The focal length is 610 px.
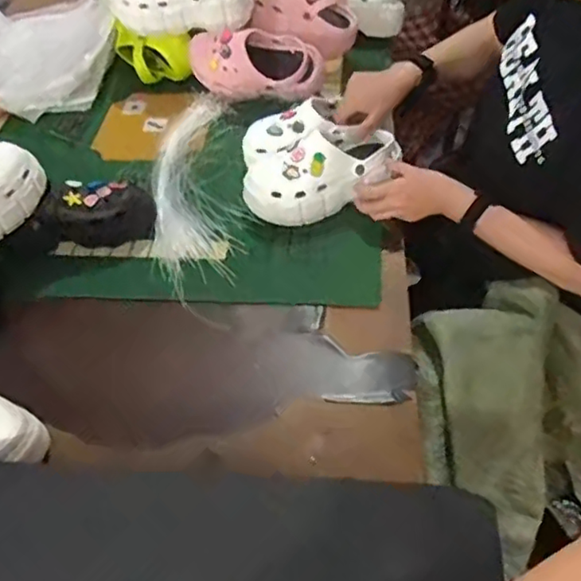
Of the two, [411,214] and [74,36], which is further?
[74,36]

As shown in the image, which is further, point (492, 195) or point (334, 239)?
point (492, 195)

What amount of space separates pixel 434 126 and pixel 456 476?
27.91 inches

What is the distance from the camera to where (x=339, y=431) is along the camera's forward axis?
75.5 centimetres

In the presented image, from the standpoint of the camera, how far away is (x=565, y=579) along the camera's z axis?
335mm

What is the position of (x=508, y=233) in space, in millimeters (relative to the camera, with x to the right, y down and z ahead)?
(312, -81, 876)

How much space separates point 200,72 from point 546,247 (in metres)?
0.731

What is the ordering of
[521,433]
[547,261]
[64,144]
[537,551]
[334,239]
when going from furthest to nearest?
1. [64,144]
2. [334,239]
3. [547,261]
4. [521,433]
5. [537,551]

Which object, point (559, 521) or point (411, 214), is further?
point (411, 214)

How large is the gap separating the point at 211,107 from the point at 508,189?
0.606m

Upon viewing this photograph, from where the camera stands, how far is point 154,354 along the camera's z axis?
0.841 m

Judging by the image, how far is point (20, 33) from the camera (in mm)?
1342

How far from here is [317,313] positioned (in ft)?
2.794

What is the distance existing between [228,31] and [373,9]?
13.28 inches

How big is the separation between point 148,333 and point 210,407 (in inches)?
6.27

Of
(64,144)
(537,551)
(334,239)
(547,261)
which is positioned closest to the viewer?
(537,551)

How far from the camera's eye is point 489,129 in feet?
3.725

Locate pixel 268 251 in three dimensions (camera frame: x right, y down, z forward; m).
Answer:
(-0.034, -0.059, 0.942)

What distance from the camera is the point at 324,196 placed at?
96.4 centimetres

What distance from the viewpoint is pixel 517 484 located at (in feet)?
2.355

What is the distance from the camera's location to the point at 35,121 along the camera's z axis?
4.026 ft

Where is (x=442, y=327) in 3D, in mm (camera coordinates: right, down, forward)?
(202, 49, 817)

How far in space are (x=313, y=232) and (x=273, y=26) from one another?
1.728 ft
